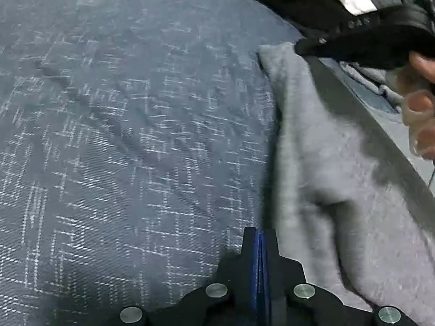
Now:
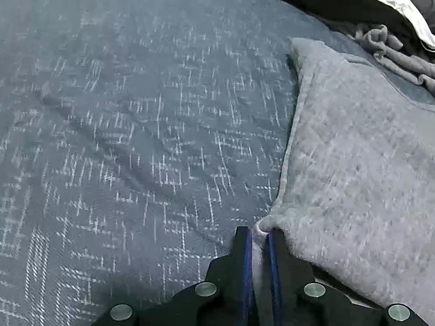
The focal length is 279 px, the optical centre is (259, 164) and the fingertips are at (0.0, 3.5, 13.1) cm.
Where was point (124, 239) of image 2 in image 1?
[114, 195]
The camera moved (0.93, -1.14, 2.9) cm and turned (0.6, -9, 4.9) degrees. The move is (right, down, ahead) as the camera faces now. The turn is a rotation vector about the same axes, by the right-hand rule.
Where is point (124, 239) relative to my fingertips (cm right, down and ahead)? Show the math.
In image 1: (114, 195)
Lens distortion: large, but it mostly cancels out here
Without the rotation = (114, 195) rotated by (-0.6, 9, -4.9) degrees = (169, 206)
Shift in x = 169 - 124 = 45 px
Pixels from centre = 169 - 259 = -90 px
Depth = (focal length * move right - pixels from centre * move ahead) / shift = (279 * 0.93 - (-90) * 2.9) / 45 = (259.47 - (-261)) / 45 = 520.47 / 45 = 11.6 cm
Right of the camera: about -6.3 cm
Down from the camera: about 3.5 cm
Offset = (right, down, depth) - fingertips = (-6.3, 3.5, 11.6) - (0.0, 3.5, 13.1) = (-6.3, 0.0, -1.5) cm
Would closing now pinch that exact spot? no
